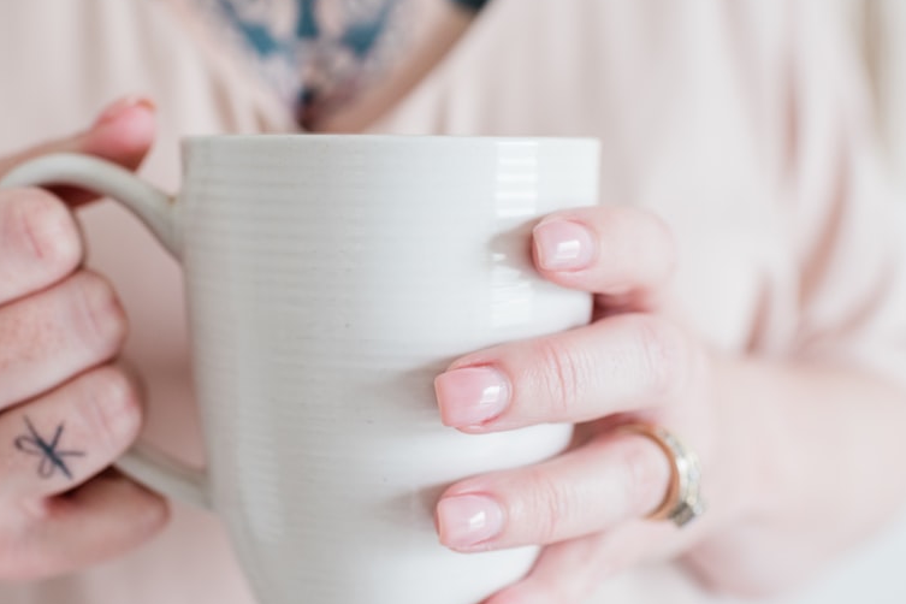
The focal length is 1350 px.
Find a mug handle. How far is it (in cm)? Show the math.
Position in the image: (171, 240)
Endpoints: (89, 155), (181, 499)
Apparent span = sqrt((181 - 89)^2 + (499 - 155)^2) = 356 px
Real span: about 7.5 cm
Distance from the camera = focal length * real span / apparent span = 1350 * 7.5 / 356 = 28.4 cm
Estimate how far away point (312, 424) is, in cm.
26.5
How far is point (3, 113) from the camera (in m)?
0.38
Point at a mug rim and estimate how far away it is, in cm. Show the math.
Position in the image: (380, 136)
Endpoints: (185, 136), (597, 140)
Apparent span = sqrt((597 - 185)^2 + (140 - 136)^2) = 412 px
Real span: about 7.6 cm
Distance from the camera = focal length * real span / apparent span = 1350 * 7.6 / 412 = 24.9 cm
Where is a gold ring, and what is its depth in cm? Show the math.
Position in the image: (680, 475)
Endpoints: (655, 425), (691, 521)
Apparent span = sqrt((691 - 655)^2 + (521 - 425)^2) = 103 px
Real span: about 2.3 cm
Distance from the camera = focal length * real span / apparent span = 1350 * 2.3 / 103 = 30.1 cm
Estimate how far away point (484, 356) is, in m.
0.26
